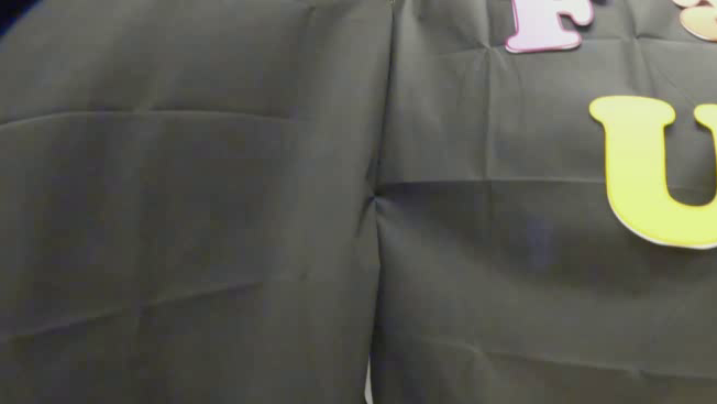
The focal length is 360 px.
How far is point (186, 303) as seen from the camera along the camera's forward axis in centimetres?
54.0

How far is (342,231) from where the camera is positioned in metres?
0.73

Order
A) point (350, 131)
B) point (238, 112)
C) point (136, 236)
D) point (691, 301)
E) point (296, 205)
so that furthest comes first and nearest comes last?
point (350, 131) → point (296, 205) → point (238, 112) → point (136, 236) → point (691, 301)

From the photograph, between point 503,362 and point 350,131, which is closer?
point 503,362

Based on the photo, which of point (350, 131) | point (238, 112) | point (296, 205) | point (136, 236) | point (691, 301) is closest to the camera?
point (691, 301)

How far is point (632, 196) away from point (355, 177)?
534mm

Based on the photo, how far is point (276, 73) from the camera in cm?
64.3

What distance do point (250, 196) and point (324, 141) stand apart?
7.80 inches

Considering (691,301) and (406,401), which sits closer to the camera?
(691,301)

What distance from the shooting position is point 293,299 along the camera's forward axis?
2.137 feet

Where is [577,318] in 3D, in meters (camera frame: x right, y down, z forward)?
(0.357, 0.204, 0.461)

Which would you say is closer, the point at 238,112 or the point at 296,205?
the point at 238,112

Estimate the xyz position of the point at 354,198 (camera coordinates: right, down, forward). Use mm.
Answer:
(-9, -9, 749)

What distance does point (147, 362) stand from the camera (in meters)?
0.47

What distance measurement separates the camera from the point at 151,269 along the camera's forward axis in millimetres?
509

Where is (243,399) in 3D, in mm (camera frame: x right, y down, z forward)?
(-249, 415, 566)

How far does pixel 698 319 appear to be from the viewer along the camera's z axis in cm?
32.0

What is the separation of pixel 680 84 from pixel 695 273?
0.35 metres

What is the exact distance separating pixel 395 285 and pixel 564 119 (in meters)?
0.49

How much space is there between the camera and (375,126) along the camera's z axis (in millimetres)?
778

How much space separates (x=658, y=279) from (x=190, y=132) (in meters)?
0.81

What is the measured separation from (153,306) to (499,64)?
0.77 m

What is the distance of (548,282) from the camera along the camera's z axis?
1.650 feet
